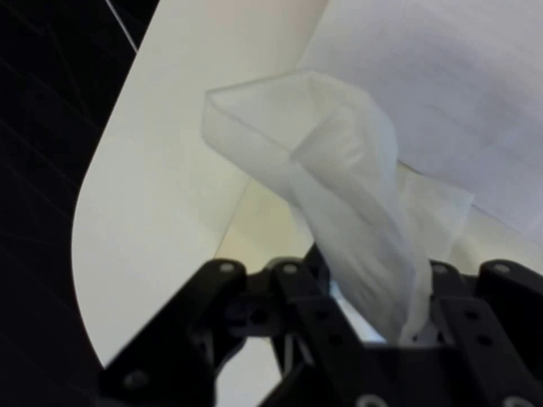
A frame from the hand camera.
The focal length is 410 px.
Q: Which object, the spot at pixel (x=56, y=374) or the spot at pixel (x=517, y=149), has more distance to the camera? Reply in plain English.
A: the spot at pixel (x=56, y=374)
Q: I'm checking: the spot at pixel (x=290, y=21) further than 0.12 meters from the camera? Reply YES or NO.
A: YES
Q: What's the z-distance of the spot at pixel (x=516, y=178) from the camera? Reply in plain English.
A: Around 0.177 meters.
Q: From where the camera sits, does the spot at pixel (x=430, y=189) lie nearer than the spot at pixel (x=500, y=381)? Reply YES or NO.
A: NO
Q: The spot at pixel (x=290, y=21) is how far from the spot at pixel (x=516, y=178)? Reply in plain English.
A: Straight line: 0.128 meters.
